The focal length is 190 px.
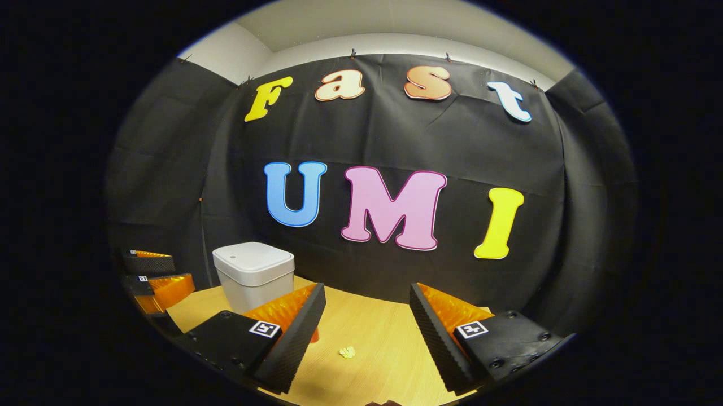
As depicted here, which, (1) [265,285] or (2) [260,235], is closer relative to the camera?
(1) [265,285]

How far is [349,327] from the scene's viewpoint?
48.3 cm

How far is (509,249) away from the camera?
486 mm

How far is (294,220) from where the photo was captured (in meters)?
0.717

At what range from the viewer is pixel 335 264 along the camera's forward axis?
70.5cm

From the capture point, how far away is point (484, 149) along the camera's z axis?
498mm

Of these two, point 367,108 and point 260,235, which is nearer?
point 367,108

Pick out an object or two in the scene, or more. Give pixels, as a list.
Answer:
- small pale yellow crumpled paper (347, 352)

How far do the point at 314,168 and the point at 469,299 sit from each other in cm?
86.8

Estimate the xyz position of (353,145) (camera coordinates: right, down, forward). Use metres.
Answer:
(-0.035, -0.260, 0.624)

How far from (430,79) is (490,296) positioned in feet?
3.513

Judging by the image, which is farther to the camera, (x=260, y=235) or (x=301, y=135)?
(x=260, y=235)

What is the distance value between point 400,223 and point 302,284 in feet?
1.833

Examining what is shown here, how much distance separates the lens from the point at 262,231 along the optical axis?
79.5cm

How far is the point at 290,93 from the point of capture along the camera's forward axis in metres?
0.685

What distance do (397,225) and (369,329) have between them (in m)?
0.423

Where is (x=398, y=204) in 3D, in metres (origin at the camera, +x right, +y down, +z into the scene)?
(0.117, -0.014, 0.582)

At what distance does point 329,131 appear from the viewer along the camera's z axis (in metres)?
0.654
